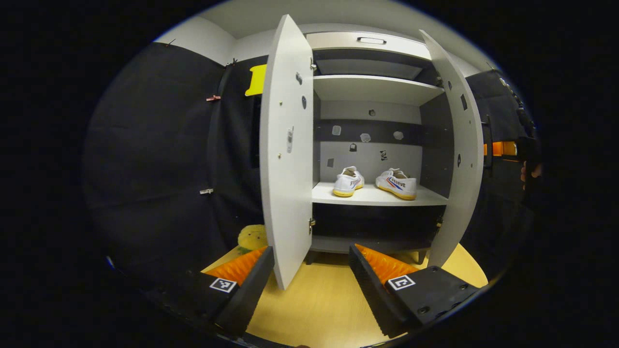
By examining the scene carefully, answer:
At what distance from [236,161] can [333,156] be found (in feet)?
2.001

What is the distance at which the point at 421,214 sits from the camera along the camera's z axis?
1.591 feet

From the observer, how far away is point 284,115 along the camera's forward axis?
0.250 m

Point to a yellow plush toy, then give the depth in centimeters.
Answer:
(251,236), 56.7 centimeters

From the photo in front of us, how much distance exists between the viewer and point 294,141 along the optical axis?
0.987 ft

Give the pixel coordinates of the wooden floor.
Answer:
(329, 309)

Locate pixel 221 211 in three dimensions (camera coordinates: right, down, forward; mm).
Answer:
(-616, 301, 946)

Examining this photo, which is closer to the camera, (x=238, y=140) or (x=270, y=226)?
(x=270, y=226)

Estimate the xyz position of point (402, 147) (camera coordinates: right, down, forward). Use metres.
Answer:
(0.421, -0.138, 0.595)

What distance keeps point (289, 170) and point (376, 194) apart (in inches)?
12.79

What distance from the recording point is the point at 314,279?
0.414 meters

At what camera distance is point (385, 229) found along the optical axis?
1.746 ft

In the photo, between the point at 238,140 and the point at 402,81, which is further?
the point at 238,140

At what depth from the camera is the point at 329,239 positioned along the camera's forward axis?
500mm

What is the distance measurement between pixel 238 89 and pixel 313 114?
733 millimetres

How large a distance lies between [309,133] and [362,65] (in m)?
0.488

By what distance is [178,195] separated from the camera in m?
0.647

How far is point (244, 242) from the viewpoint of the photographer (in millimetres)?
547

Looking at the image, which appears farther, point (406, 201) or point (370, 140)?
point (370, 140)
